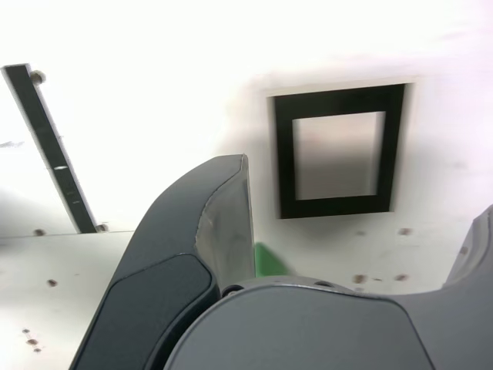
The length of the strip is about 14.9 cm.
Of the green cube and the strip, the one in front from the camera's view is the strip.
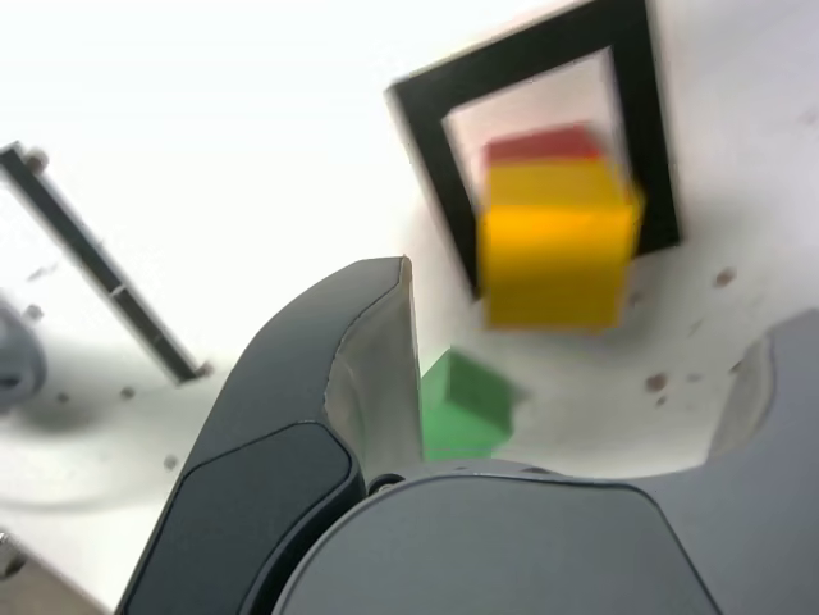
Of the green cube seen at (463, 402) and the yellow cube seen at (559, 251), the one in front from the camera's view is the yellow cube.
